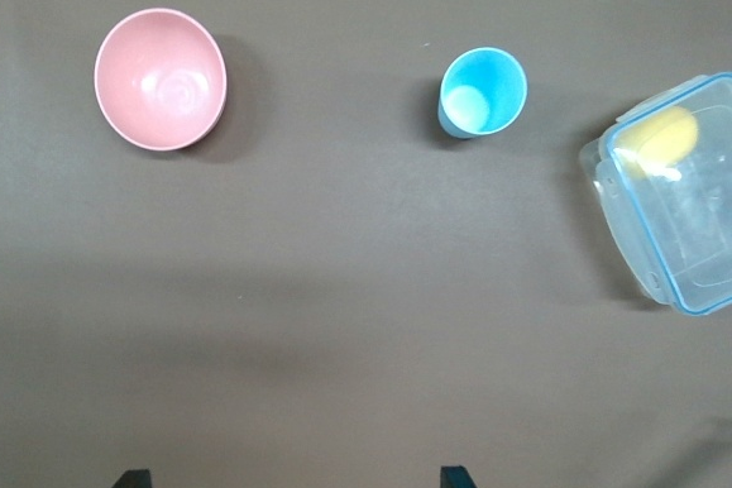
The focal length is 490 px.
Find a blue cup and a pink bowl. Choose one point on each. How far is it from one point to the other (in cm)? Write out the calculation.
Blue cup: at (483, 90), depth ≈ 50.9 cm
Pink bowl: at (159, 71), depth ≈ 51.8 cm
Offset in the image plane ≈ 34.3 cm
Depth offset = 51.8 - 50.9 = 0.9 cm
Straight-line distance = √(offset in the image plane² + depth offset²) = √(34.3² + 0.9²) = 34.3 cm
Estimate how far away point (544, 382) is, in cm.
55.7
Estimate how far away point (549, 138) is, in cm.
51.9
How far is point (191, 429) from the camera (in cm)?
59.0
